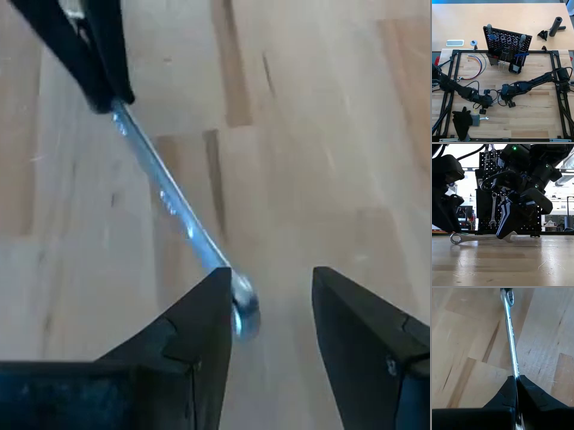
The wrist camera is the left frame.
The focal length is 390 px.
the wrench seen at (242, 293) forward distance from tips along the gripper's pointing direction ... 0.018 m.
